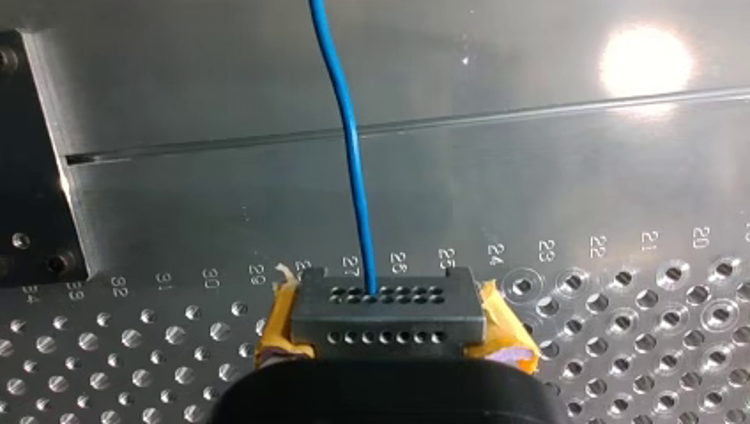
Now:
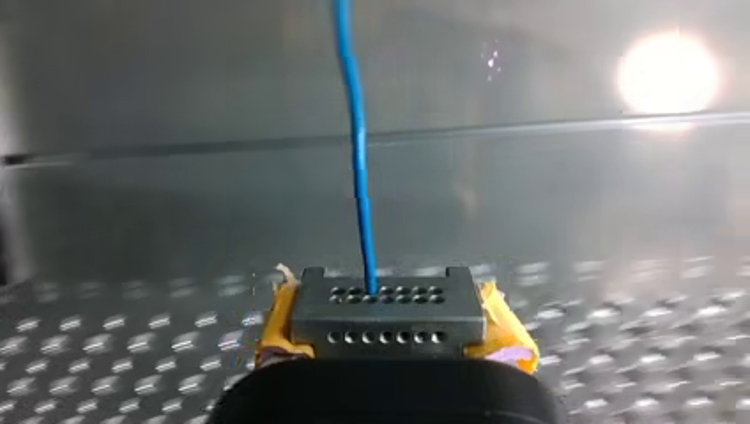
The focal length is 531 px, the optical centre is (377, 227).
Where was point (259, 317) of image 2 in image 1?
hidden
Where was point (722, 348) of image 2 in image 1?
out of view
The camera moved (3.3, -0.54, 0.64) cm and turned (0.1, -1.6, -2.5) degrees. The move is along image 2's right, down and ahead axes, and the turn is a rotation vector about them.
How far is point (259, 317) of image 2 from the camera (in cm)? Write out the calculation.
Same point in image 1: hidden, so can't triangulate
Estimated depth ≈ 22.2 cm
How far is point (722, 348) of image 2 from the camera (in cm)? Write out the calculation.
Same point in image 1: out of view, so can't triangulate
Estimated depth ≈ 20.8 cm
